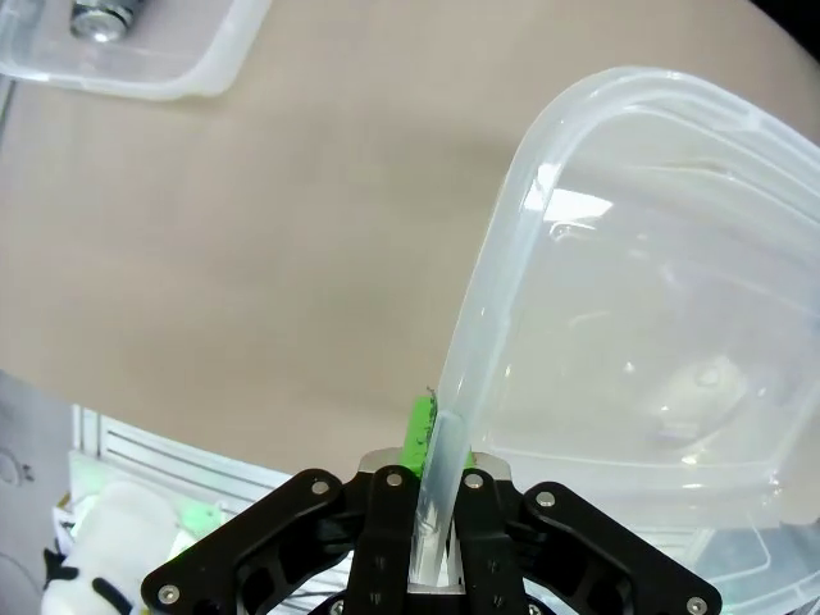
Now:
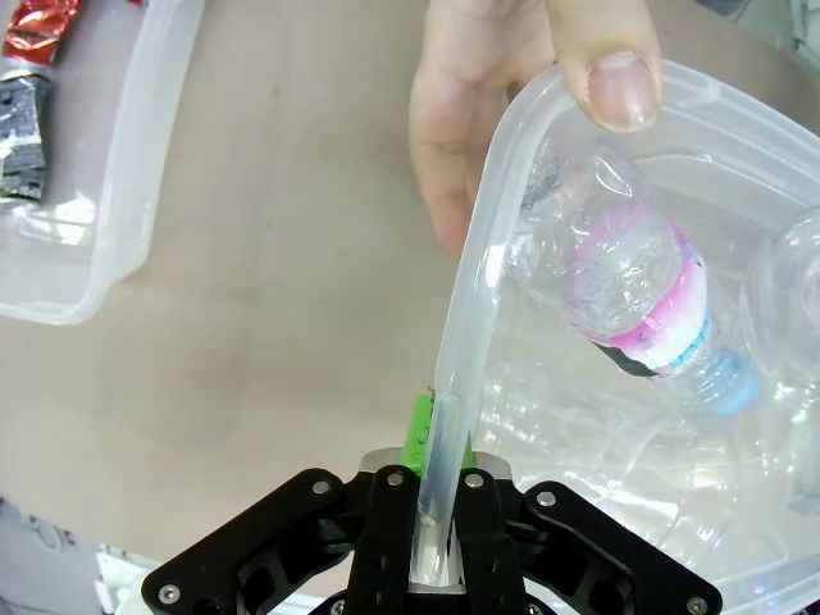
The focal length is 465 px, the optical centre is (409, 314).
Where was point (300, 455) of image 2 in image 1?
[342, 302]
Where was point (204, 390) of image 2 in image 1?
[257, 223]
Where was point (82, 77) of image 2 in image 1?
out of view
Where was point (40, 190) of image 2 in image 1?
[132, 17]
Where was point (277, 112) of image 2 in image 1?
out of view
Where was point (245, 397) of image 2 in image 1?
[298, 234]
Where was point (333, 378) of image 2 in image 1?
[391, 222]
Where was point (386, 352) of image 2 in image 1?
[445, 204]
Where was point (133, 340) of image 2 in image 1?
[193, 167]
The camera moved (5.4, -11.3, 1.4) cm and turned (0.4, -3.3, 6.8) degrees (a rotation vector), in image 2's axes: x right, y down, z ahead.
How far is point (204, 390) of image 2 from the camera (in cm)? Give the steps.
Same point in image 1: (257, 223)
Lens distortion: too large to triangulate
Depth: about 33.2 cm
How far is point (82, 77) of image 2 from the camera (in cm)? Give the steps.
Same point in image 1: out of view, so can't triangulate
Depth: about 27.0 cm
